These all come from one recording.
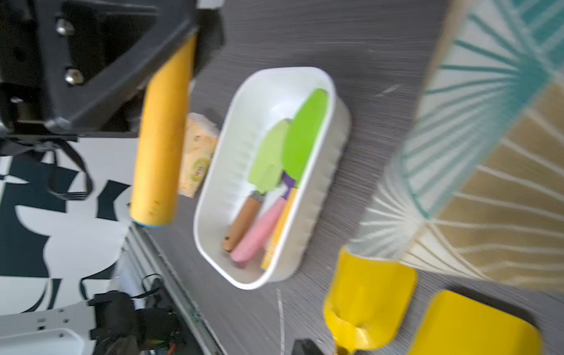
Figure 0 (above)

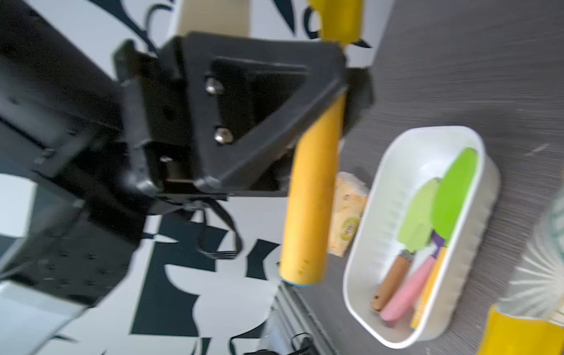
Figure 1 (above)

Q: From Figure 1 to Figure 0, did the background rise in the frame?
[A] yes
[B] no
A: A
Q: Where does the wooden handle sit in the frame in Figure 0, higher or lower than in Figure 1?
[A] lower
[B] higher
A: B
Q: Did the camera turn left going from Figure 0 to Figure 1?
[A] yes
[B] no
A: A
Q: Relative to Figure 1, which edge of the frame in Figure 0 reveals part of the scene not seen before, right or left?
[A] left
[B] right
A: B
